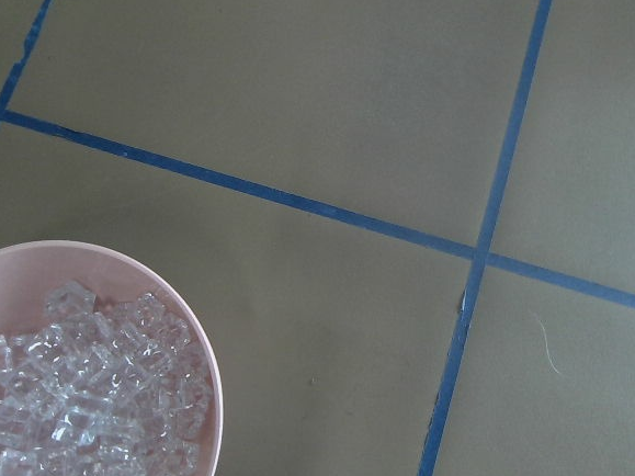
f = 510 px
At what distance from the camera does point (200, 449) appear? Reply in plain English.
The camera is 0.327 meters from point (200, 449).

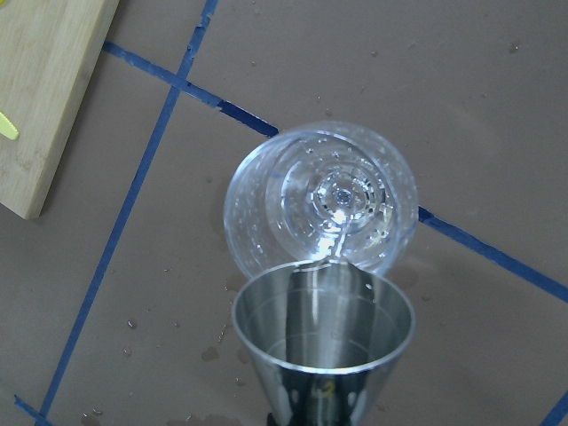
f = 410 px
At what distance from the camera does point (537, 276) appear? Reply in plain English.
The camera is 0.304 meters from point (537, 276).

